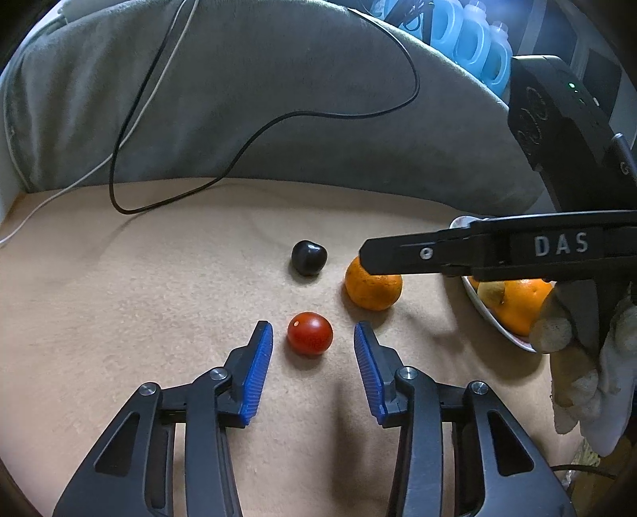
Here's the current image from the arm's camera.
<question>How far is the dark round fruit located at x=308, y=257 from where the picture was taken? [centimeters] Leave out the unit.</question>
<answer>16.4</answer>
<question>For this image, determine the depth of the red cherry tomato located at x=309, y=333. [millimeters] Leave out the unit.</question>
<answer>126</answer>
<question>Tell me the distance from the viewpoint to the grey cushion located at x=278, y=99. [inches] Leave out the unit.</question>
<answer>6.9</answer>
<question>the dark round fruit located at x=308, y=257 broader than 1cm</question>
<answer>Yes</answer>
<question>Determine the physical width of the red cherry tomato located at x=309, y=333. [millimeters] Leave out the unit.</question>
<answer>25</answer>
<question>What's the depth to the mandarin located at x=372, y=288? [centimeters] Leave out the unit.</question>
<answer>15.0</answer>
